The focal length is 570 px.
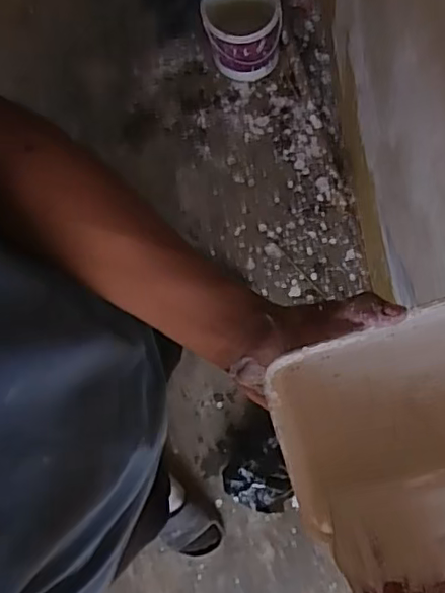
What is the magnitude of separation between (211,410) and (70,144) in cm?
99.6

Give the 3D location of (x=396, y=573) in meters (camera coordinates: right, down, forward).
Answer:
(0.106, 0.165, 0.346)

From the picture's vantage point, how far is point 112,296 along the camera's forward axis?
40.2cm

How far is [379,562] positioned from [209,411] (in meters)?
0.97

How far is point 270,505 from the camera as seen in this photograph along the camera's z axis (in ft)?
3.95

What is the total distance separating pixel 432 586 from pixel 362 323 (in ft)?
0.53

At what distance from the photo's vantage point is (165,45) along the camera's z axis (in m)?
1.40

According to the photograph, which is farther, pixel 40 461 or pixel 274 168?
pixel 274 168

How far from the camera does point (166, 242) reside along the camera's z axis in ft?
1.31

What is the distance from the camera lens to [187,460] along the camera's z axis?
127.7 cm

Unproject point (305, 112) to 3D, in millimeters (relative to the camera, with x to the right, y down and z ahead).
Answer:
(210, -459, 1374)

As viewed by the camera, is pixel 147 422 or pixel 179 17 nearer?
pixel 147 422

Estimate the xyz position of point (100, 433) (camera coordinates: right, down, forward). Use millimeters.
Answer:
(-82, 94, 424)

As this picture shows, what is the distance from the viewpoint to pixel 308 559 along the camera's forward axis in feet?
4.05

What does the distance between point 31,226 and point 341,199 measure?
3.423ft

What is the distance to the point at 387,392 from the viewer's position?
392 mm

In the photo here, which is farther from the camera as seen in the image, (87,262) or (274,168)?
(274,168)

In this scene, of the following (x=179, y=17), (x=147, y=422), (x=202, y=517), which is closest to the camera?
(x=147, y=422)

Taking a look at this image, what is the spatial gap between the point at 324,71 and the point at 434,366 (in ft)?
3.79

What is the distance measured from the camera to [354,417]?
390mm

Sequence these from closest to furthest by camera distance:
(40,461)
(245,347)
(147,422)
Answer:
(40,461)
(245,347)
(147,422)

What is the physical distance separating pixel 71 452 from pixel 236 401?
921 millimetres

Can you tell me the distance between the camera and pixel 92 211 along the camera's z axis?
0.38 m
